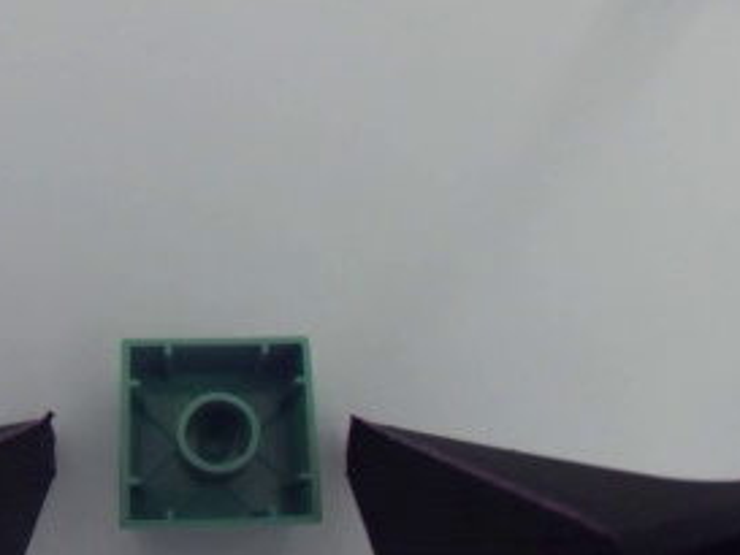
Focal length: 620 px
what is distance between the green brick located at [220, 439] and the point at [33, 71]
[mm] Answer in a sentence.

The 3D distance between the green brick located at [220, 439] and the point at [33, 71] comes to 107 mm.

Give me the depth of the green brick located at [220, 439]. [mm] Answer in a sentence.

Looking through the camera, the green brick located at [220, 439] is about 103 mm away.

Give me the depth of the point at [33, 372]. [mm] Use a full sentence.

The camera's distance to the point at [33, 372] comes out to 107 mm.

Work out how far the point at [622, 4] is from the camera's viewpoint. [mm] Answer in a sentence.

The distance between the lens and the point at [622, 4] is 220 mm.

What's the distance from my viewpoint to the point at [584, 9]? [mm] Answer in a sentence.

From where the picture was taken, the point at [584, 9] is about 209 mm away.

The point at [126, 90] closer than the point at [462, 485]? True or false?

False

